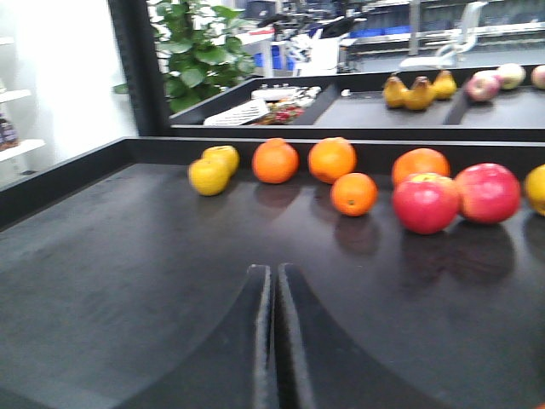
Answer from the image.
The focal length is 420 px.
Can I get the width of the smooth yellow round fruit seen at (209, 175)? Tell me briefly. The estimated width of the smooth yellow round fruit seen at (209, 175) is 3.4 in.
